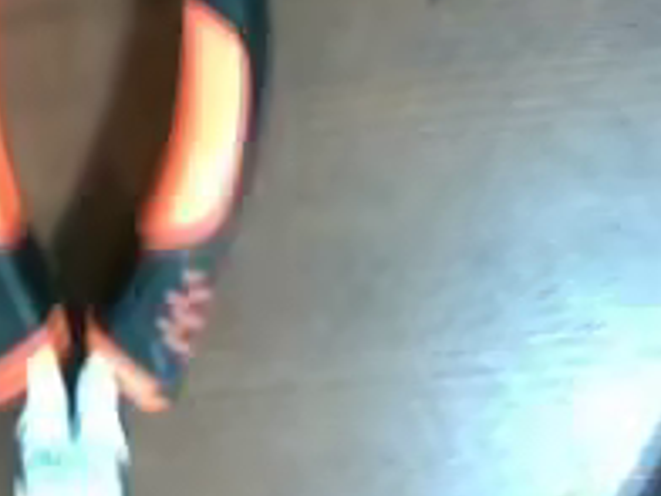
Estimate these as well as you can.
### quick q: the spot at pixel (153, 325) farther from cam than the spot at pixel (581, 470)? Return a boolean.
False

### Please tell me the depth of the spot at pixel (413, 86) as seen from the camera. No need to be exact. Reply in plain English.
The spot at pixel (413, 86) has a depth from the camera of 178 mm.

### Estimate how far from the lens the spot at pixel (271, 55) is. No need to be exact. Reply in plain English.
From the lens, the spot at pixel (271, 55) is about 172 mm away.

### Tell me how far it is between the spot at pixel (237, 62) and the spot at pixel (581, 470). No need to be exact. Reply in plain English.
Straight-line distance, the spot at pixel (237, 62) to the spot at pixel (581, 470): 106 mm.

### Tell me how far into the scene the spot at pixel (143, 298) sits, measured from the camera. No need to be exact. Reply in plain English.
The picture puts the spot at pixel (143, 298) at a depth of 167 mm.

### Are the camera and the spot at pixel (48, 345) more than 400 mm apart? Return a boolean.
False

